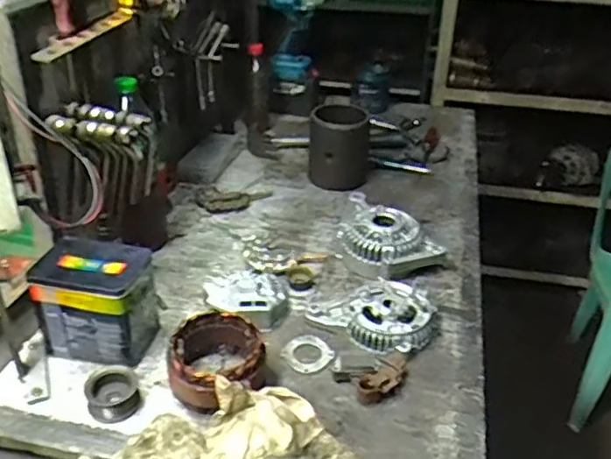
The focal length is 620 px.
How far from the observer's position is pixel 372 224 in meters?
0.962

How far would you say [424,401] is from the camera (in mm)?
749

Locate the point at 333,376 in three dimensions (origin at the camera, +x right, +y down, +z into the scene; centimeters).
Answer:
(3.4, 18.2, 76.7)

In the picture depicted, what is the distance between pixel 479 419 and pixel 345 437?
164 mm

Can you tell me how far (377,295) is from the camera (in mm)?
862

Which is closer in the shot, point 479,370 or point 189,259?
point 479,370

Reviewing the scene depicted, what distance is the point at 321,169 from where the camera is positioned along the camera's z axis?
46.86 inches

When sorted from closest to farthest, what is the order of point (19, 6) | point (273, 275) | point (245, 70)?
1. point (19, 6)
2. point (273, 275)
3. point (245, 70)

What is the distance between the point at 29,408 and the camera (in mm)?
726

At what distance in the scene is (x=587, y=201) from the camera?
2.199m

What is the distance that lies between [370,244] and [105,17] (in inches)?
19.58

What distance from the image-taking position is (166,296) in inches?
35.56

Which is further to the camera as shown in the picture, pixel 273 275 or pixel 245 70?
pixel 245 70

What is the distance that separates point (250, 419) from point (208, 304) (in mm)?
342

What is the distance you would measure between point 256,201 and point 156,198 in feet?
0.747

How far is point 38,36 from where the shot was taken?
0.733 meters

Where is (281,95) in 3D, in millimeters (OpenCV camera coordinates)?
(-59, -326, 1508)

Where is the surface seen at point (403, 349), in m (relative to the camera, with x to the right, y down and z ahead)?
(0.126, 0.156, 0.800)

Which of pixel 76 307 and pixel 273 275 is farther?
pixel 273 275

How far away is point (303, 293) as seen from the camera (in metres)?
0.918

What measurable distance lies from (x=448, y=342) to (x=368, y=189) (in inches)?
17.89

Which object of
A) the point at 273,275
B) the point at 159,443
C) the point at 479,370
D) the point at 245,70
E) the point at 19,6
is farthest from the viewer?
the point at 245,70

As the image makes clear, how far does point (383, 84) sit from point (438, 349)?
2.813ft
